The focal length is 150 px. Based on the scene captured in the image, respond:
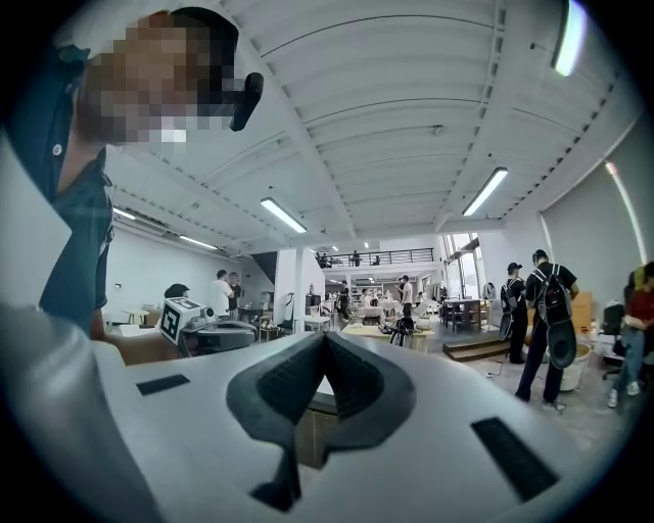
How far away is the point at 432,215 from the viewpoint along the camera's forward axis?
2741mm

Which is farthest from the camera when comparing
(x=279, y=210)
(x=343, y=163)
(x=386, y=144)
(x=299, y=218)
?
(x=299, y=218)

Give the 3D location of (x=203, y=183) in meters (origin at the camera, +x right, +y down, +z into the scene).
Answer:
(-1.908, -1.136, 1.831)

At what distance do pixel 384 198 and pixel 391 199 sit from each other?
5.26 inches

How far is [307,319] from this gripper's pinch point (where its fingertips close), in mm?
3494

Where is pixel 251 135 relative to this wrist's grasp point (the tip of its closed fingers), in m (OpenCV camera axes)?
(-0.781, -1.314, 1.128)

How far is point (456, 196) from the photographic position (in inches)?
75.01

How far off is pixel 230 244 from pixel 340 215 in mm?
3479

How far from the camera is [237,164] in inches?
63.32

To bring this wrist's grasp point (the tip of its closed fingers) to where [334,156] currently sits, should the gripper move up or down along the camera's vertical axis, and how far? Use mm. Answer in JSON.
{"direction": "up", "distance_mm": 1222}

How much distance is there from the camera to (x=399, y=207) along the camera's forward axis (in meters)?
2.600

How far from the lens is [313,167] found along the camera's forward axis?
1.565 metres

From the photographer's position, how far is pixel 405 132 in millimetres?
1184

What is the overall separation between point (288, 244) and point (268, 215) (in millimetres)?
1277

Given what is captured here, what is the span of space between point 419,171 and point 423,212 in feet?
4.161

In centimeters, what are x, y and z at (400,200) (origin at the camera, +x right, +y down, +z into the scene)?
(122.2, -96.3, 237.9)

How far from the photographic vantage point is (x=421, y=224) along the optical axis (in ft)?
10.264

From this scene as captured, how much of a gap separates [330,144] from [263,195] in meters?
1.405

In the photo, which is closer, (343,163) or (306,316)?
(343,163)

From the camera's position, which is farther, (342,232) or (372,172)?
(342,232)

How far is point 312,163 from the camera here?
1.514 metres

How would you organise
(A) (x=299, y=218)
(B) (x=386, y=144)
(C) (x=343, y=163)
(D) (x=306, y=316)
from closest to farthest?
(B) (x=386, y=144) < (C) (x=343, y=163) < (A) (x=299, y=218) < (D) (x=306, y=316)

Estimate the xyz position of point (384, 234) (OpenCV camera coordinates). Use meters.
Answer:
(1.312, -0.531, 3.411)

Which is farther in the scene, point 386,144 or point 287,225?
point 287,225

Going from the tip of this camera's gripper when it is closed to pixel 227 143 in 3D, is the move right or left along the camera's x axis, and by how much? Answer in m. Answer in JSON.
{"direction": "left", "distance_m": 1.105}

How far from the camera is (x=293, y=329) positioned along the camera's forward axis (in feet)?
11.228

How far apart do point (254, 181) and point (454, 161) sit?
2686mm
